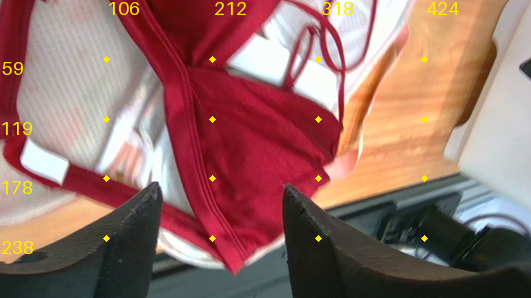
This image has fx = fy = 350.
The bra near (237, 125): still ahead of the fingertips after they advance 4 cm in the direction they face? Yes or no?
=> yes
